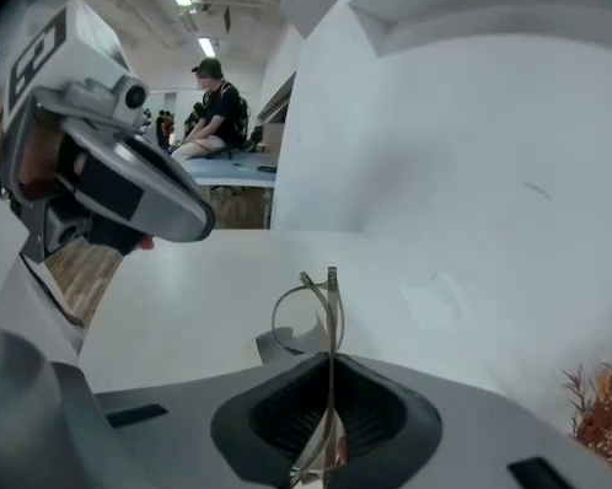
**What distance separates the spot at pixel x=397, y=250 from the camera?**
~42.3 centimeters

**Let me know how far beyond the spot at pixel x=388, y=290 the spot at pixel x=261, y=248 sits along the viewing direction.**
~5.7 centimeters

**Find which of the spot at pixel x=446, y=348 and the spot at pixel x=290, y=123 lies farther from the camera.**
the spot at pixel x=290, y=123

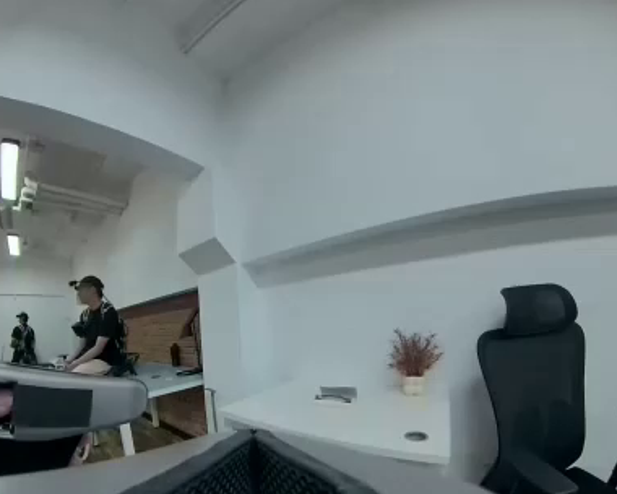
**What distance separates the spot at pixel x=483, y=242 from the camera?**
~101.1 centimeters

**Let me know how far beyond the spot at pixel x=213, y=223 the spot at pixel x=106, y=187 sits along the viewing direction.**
~124.7 centimeters

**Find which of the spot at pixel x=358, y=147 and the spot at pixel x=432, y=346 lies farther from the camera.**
the spot at pixel x=358, y=147

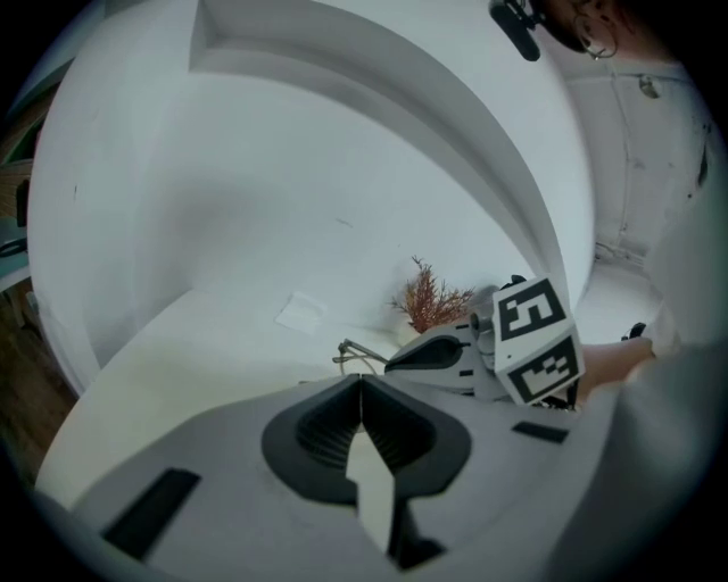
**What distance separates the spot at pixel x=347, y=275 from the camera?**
~47.0 centimeters

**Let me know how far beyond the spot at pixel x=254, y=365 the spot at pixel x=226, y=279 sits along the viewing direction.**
~10.8 centimeters

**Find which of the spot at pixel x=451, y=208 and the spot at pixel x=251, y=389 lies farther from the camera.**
the spot at pixel x=451, y=208

